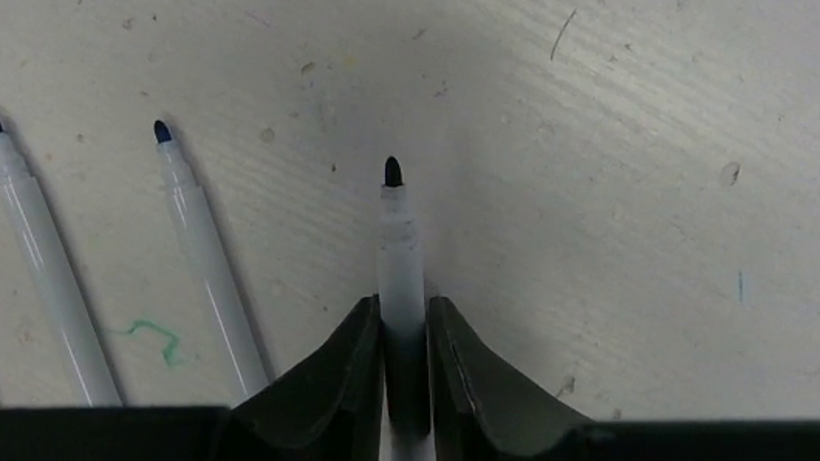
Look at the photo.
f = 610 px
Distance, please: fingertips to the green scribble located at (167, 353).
About 67 millimeters
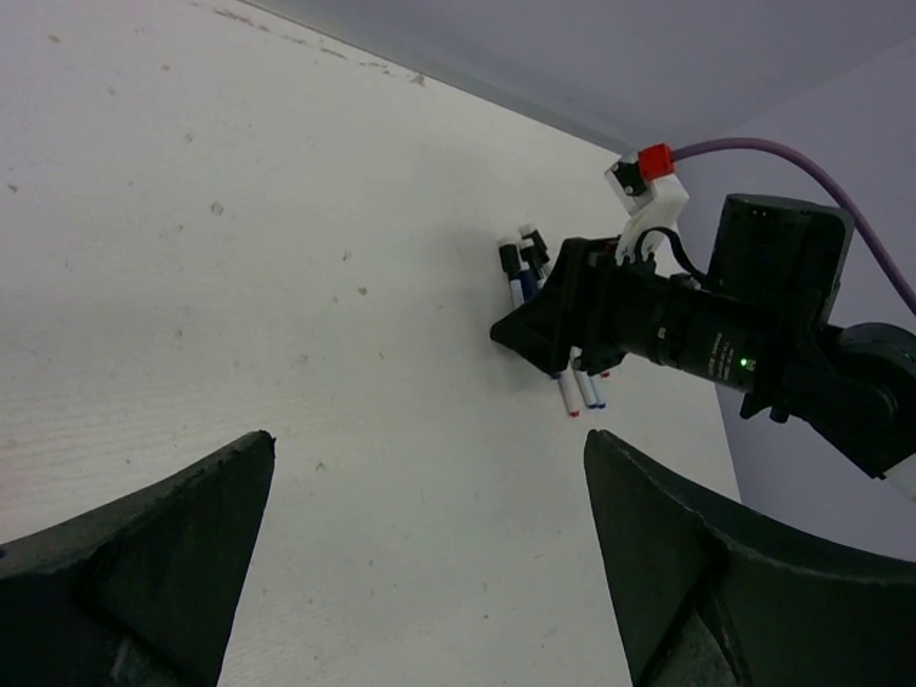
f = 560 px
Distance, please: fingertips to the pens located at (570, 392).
About 398 millimeters
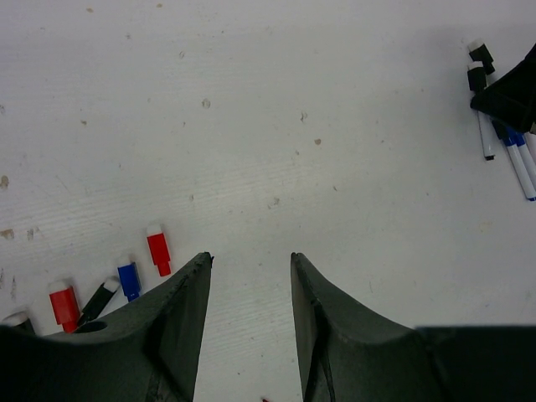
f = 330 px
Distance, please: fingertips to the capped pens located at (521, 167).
About 378 millimeters
